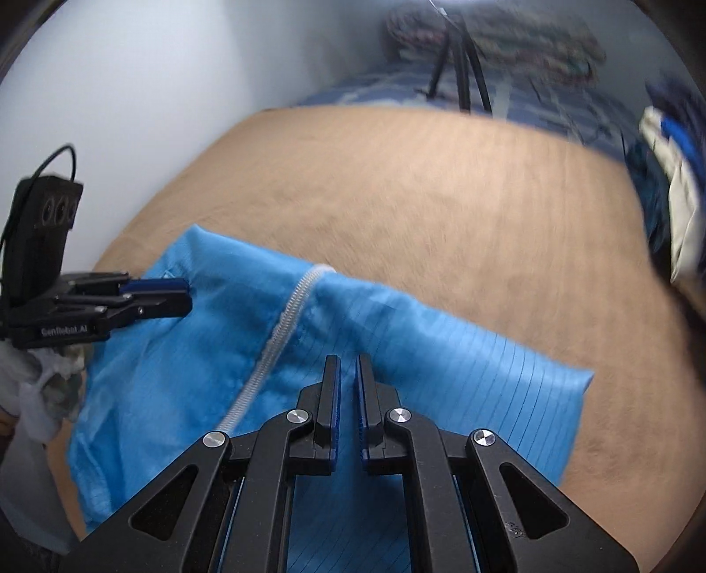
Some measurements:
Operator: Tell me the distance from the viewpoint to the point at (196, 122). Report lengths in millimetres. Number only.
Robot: 397
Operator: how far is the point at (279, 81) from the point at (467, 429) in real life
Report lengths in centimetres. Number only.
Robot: 73.6
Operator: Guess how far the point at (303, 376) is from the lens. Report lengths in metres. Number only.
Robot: 0.138
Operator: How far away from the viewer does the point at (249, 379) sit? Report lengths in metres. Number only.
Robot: 0.146
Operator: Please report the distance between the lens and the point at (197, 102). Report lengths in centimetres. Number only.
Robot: 37.6
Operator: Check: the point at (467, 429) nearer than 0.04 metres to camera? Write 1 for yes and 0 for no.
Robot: 0
